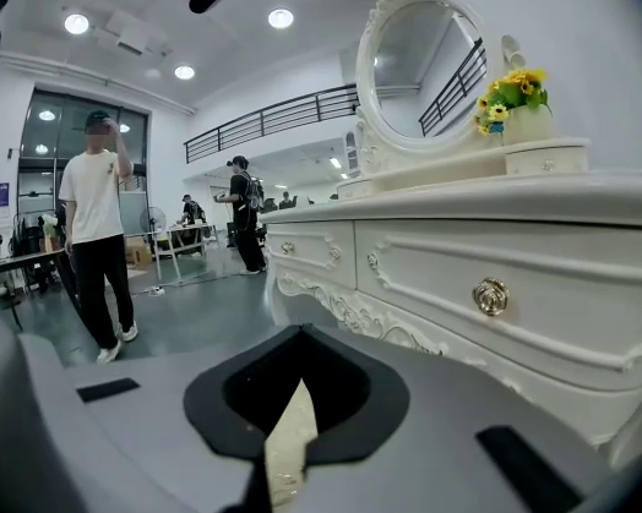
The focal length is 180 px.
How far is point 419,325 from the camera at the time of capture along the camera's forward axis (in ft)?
0.738

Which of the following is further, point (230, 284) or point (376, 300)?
point (230, 284)

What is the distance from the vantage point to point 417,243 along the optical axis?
0.209 metres

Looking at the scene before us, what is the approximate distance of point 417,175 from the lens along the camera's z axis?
452mm

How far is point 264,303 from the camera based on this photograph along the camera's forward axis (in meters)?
1.631

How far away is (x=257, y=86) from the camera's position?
3.674m

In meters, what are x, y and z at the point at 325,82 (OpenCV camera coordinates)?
(0.210, -4.198, 3.402)

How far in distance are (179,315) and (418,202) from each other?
186.6cm

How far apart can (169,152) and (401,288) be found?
6.834m

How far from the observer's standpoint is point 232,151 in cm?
422.3

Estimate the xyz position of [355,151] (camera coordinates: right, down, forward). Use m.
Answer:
(0.503, -1.426, 2.289)

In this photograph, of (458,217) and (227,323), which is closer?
(458,217)

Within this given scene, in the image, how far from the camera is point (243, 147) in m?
4.143

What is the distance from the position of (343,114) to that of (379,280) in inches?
184.21

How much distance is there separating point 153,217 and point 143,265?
1538 mm

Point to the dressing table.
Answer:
[494, 279]

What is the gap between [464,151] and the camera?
0.385 meters

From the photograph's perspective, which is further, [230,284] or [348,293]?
[230,284]
